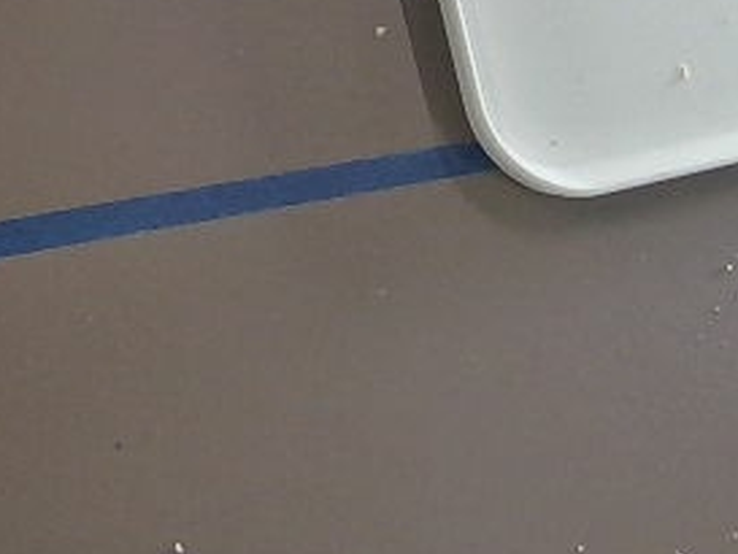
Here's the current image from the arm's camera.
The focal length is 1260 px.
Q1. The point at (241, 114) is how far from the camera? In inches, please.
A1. About 14.0 inches from the camera.

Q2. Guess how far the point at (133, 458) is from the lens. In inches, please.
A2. The point at (133, 458) sits about 13.3 inches away.

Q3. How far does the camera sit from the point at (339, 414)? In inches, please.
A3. 14.3 inches from the camera.

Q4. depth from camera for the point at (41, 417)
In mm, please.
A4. Approximately 328 millimetres.

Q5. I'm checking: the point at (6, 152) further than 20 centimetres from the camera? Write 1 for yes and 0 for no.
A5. 1

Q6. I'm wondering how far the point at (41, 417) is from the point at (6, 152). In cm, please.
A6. Close to 7.1 centimetres.

